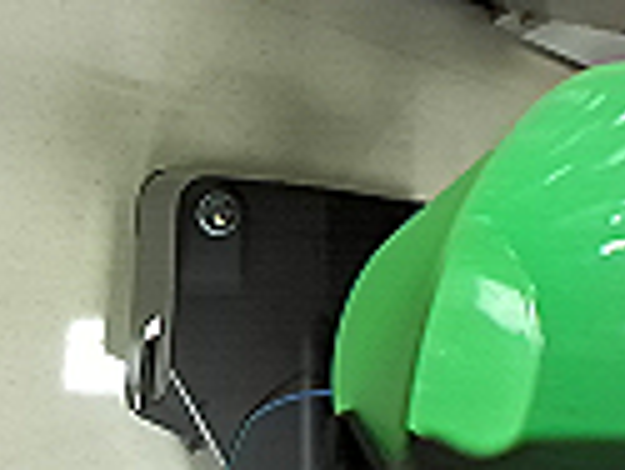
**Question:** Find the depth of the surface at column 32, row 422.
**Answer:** 28.6 inches from the camera.

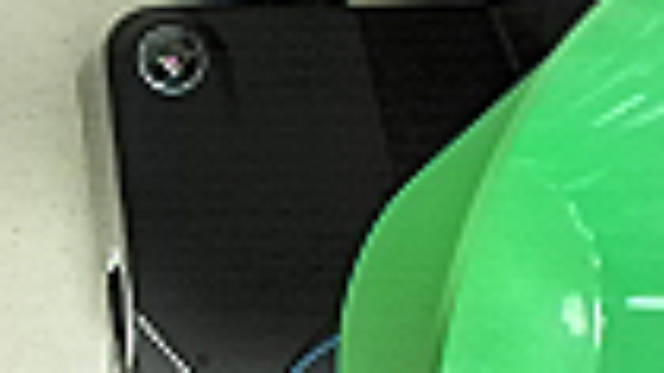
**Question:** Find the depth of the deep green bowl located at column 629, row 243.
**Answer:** 8.1 inches from the camera.

